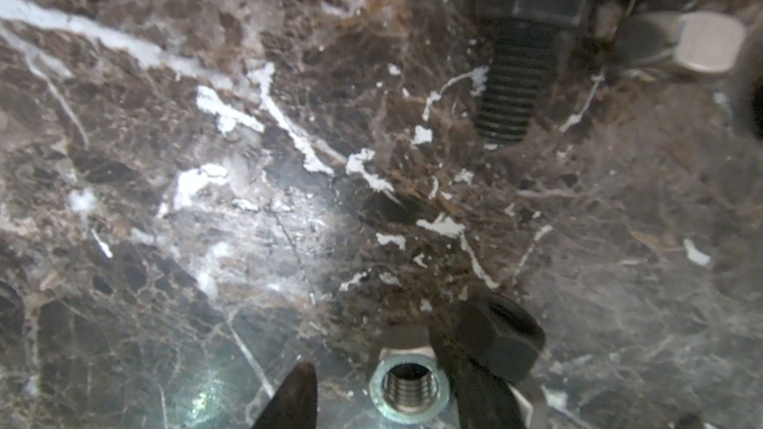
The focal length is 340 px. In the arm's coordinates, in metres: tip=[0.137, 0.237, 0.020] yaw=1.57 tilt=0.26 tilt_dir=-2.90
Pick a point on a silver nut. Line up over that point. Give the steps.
Silver nut: pixel (409, 390)
Where the gripper would land: (390, 364)
Gap right in the image ≈ 0.006 m
Gap up in the image ≈ -0.011 m
Image right, in the arm's axes = (cos(yaw), sin(yaw)) = (cos(1.57), sin(1.57)) = (0.001, 1.000)
Image up, in the arm's axes = (-sin(yaw), cos(yaw)) = (-1.000, 0.001)
Move = gap right * image right + gap up * image up = 0.006 * (0.001, 1.000) + (-0.011) * (-1.000, 0.001) = (0.011, 0.006) m
New position = tip + move = (0.137, 0.237) + (0.011, 0.006) = (0.148, 0.243) m
Distance to move = sqrt(0.011^2 + 0.006^2) = 0.013 m
Lined up before moving (within 0.02 m)? 0.013 < 0.02, so yes
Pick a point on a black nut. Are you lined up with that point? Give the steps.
Black nut: pixel (499, 334)
Where the gripper would land: (390, 364)
Gap right in the image ≈ 0.029 m
Gap up in the image ≈ 0.017 m
Image right, in the arm's axes = (cos(yaw), sin(yaw)) = (cos(1.57), sin(1.57)) = (0.001, 1.000)
Image up, in the arm's axes = (-sin(yaw), cos(yaw)) = (-1.000, 0.001)
Move = gap right * image right + gap up * image up = 0.029 * (0.001, 1.000) + 0.017 * (-1.000, 0.001) = (-0.017, 0.029) m
New position = tip + move = (0.137, 0.237) + (-0.017, 0.029) = (0.120, 0.266) m
Distance to move = sqrt((-0.017)^2 + 0.029^2) = 0.034 m
Lined up (within 0.02 m)? 0.034 >= 0.02, so no
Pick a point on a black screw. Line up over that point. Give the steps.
Black screw: pixel (533, 4)
Where the gripper would land: (390, 364)
Gap right in the image ≈ 0.028 m
Gap up in the image ≈ 0.089 m
Image right, in the arm's axes = (cos(yaw), sin(yaw)) = (cos(1.57), sin(1.57)) = (0.001, 1.000)
Image up, in the arm's axes = (-sin(yaw), cos(yaw)) = (-1.000, 0.001)
Move = gap right * image right + gap up * image up = 0.028 * (0.001, 1.000) + 0.089 * (-1.000, 0.001) = (-0.089, 0.028) m
New position = tip + move = (0.137, 0.237) + (-0.089, 0.028) = (0.048, 0.265) m
Distance to move = sqrt((-0.089)^2 + 0.028^2) = 0.093 m
Lined up before moving (within 0.02 m)? 0.093 >= 0.02, so no
